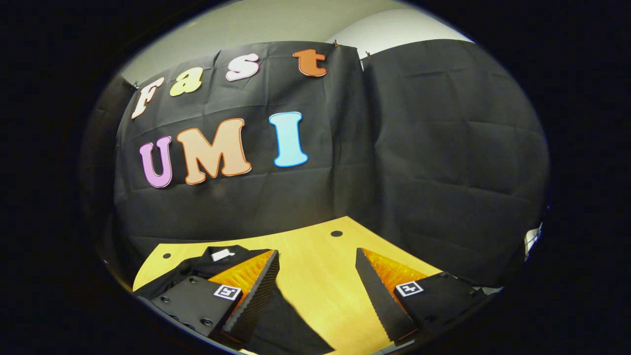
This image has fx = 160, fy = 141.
From the viewpoint of this photo, point (297,176) is 75.6 centimeters away.
Seen from the camera, of point (289,287) and point (359,229) the further one is point (359,229).
Depth comparison of point (236,247) and point (393,199): the farther is point (393,199).
Seen from the camera, point (249,230) lies at a depth of 73.8 centimeters.
The estimated depth of point (210,229) from the camera is 68.3 centimeters.
Point (210,229) and point (359,229) are 72.6 centimeters apart.
